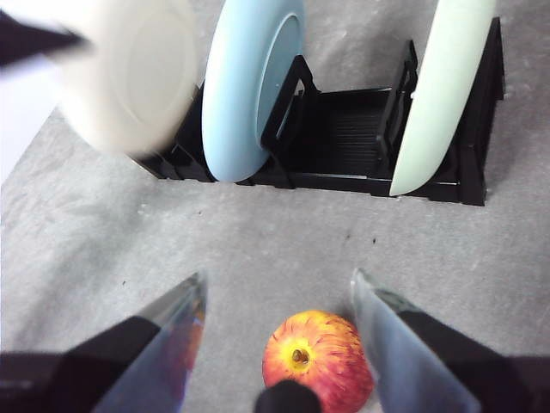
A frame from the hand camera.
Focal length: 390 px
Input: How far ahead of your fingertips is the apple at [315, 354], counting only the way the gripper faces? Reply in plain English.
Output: Estimated 8.0 cm.
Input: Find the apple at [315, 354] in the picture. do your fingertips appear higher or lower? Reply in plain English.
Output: The fingertips are higher in the picture.
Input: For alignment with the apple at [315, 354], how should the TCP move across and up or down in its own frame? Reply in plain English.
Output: Go 2.2 cm right and 10.6 cm down.
